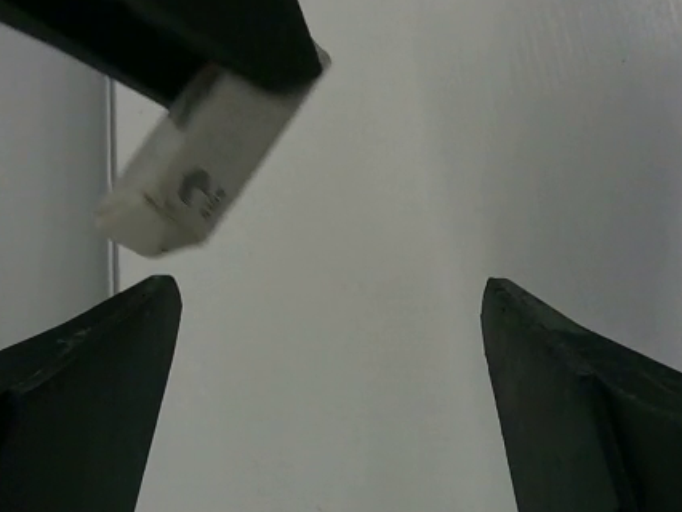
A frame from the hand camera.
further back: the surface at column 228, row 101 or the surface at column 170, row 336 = the surface at column 170, row 336
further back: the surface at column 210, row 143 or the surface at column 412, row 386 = the surface at column 412, row 386
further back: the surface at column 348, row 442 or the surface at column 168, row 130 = the surface at column 348, row 442
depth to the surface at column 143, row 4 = 11.4cm
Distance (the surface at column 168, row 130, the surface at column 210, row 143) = 1.2cm
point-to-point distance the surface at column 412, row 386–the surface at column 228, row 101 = 26.4cm
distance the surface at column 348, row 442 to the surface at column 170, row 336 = 26.1cm
